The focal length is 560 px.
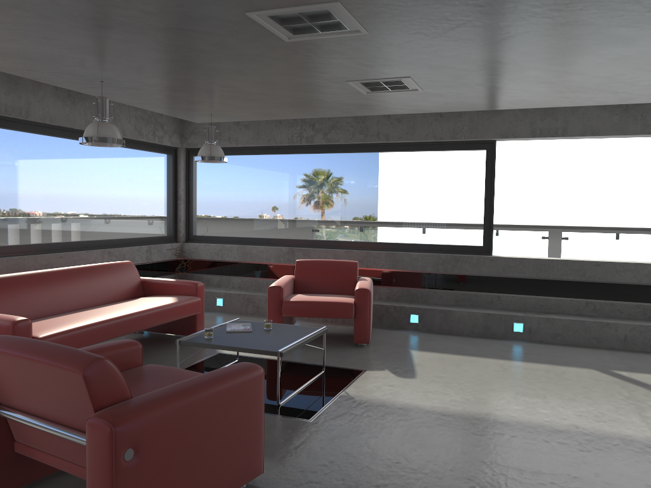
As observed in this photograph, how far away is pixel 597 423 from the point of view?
13.6 feet

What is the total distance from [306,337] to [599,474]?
7.93 feet

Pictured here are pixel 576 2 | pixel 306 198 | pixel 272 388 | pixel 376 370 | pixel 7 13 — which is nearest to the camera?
pixel 576 2

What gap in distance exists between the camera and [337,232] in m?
8.15

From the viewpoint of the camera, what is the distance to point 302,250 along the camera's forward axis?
8157 millimetres

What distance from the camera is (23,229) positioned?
6.33 meters

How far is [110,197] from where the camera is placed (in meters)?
7.60

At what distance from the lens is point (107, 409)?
2.39 meters

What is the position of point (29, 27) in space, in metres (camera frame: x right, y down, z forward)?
(-1.85, -1.36, 3.53)

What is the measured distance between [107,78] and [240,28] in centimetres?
198

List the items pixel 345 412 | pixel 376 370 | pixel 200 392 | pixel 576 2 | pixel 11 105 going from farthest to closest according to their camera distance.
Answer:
pixel 11 105, pixel 376 370, pixel 345 412, pixel 576 2, pixel 200 392

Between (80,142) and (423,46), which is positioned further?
(80,142)

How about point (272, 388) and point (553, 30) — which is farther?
point (272, 388)

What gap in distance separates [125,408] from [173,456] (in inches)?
13.5

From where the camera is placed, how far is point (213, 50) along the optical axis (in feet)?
13.0

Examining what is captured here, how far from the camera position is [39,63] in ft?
14.5

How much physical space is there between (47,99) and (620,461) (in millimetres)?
6485

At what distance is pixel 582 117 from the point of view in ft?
22.2

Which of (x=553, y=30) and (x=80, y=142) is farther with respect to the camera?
(x=80, y=142)

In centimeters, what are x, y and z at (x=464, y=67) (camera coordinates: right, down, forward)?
(107, -136, 434)

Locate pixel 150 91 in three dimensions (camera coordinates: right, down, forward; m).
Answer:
(-1.68, -1.47, 5.42)

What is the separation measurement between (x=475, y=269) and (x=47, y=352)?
5.75 meters

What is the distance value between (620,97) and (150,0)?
4.40m
